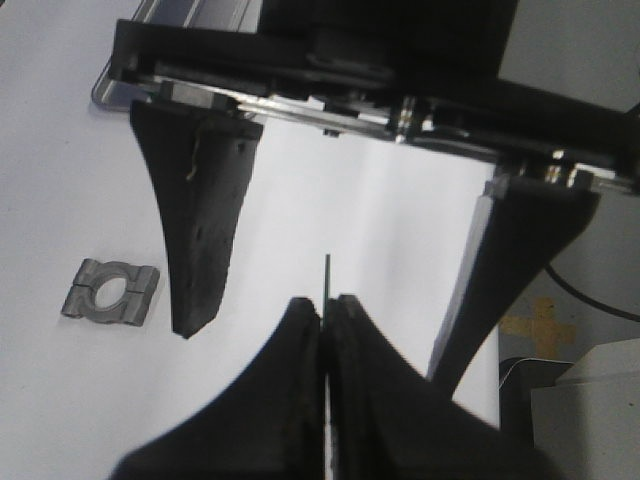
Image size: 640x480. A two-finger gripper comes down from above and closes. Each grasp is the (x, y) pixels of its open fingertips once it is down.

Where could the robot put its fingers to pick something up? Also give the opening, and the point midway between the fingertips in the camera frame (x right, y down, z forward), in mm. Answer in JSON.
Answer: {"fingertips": [[95, 341], [131, 251]], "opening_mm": 63, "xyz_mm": [-135, 50, 323]}

